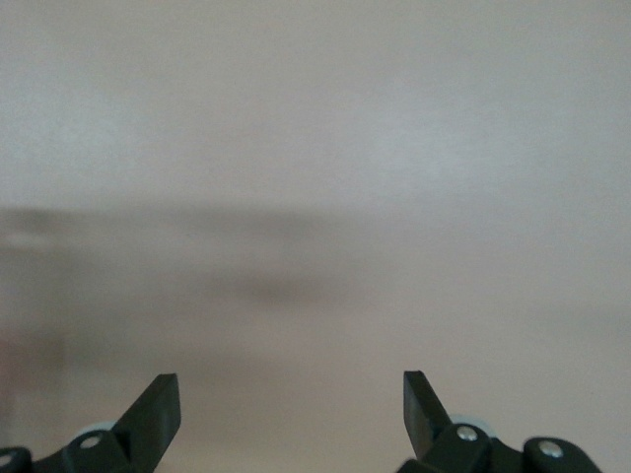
1. How far from the camera would you say pixel (236, 319) is?
19.3 inches
2. From where this photo was taken, how far away is pixel (462, 84)?
16.6 inches
3. Please determine how far apart pixel (353, 221) and pixel (462, 84) are.
7.7 inches
4. Taking 35 inches as the threshold, is pixel (125, 348) beyond it from the camera? True or false?
False
5. Give the depth of pixel (328, 423) relative to the camera.
19.7 inches
6. Depth reading at pixel (353, 221)?
18.0 inches
